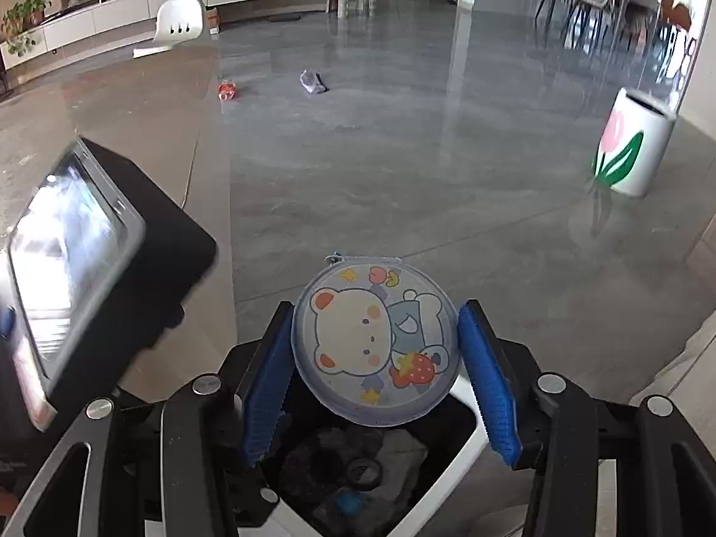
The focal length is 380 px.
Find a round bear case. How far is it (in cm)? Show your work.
Position in the image: (374, 344)
Opposite edges: (291, 338), (459, 347)
Apparent span = sqrt((459 - 291)**2 + (347 - 338)**2) = 168 px
Actual span ~ 4.9 cm
Depth = focal length * actual span / apparent span = 380 * 4.9 / 168 = 11.1 cm
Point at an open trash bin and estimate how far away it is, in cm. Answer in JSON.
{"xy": [362, 494], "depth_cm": 38.8}
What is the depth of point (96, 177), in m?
0.10
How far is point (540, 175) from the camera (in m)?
1.13
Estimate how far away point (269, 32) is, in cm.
235.7
